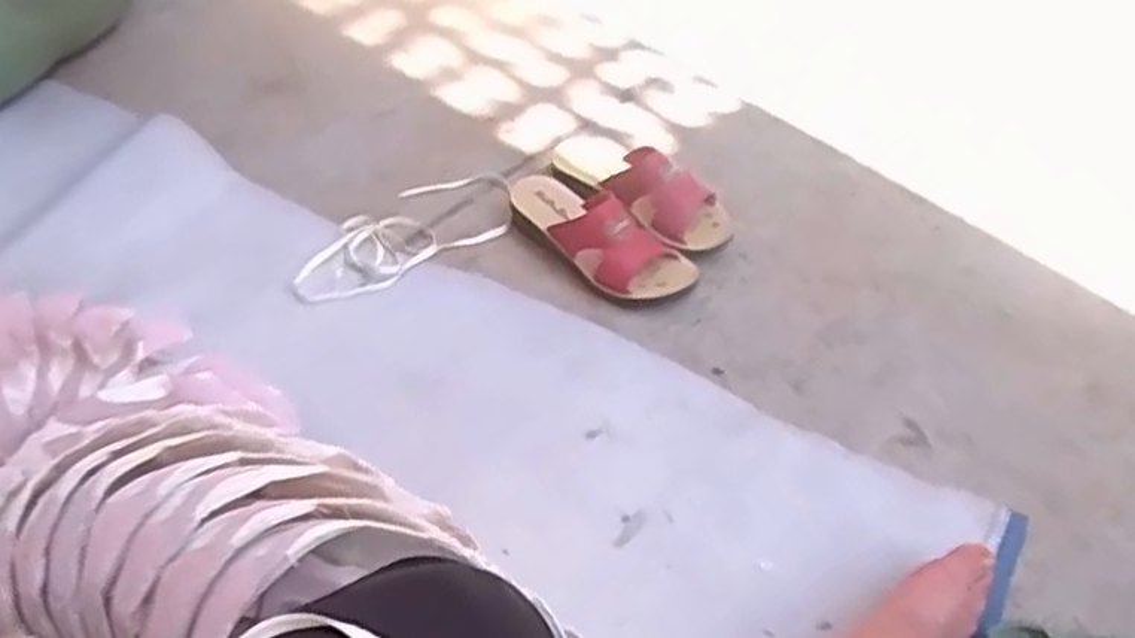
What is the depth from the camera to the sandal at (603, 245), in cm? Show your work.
Opposite edges: (524, 177), (673, 296)
Actual size across the view: about 19.9 cm
Size in the image = sqrt((673 - 524)^2 + (296 - 177)^2) = 191 px
Focal length: about 960 px
Distance = focal length * actual size / size in the image = 960 * 19.9 / 191 = 100.0 cm
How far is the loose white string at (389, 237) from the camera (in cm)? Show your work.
Opposite edges: (290, 285), (509, 186)
Actual size across the view: about 26.5 cm
Size in the image = sqrt((509 - 290)^2 + (285 - 186)^2) = 240 px
Distance = focal length * actual size / size in the image = 960 * 26.5 / 240 = 106.0 cm
